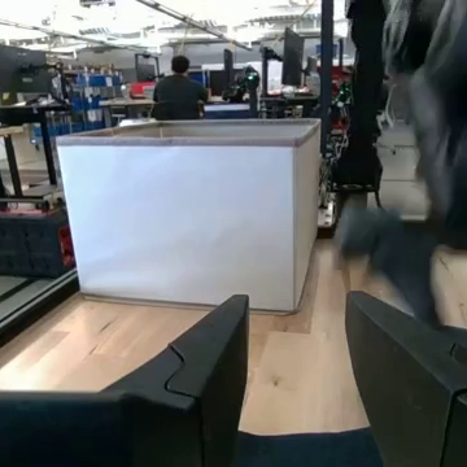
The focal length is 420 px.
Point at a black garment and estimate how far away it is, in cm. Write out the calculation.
Location: (178, 92)
Edges: (153, 97), (208, 97)
Apparent size = 208 - 153 = 55 px
Physical size: about 46.0 cm
Depth = focal length * physical size / apparent size = 420 * 46.0 / 55 = 351.3 cm
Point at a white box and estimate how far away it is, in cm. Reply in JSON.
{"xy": [193, 192], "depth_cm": 47.4}
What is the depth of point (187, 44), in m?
4.672
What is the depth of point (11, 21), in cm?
443.6
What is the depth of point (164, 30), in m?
4.665
